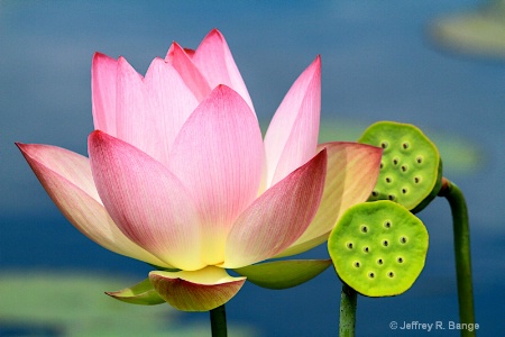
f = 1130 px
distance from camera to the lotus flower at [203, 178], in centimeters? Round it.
67
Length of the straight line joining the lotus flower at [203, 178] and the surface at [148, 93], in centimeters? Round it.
7
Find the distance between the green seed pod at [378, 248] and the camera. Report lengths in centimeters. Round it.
67
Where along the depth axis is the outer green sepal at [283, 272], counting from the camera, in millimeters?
697
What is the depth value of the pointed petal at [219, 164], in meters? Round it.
0.67
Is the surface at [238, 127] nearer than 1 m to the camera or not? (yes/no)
Yes
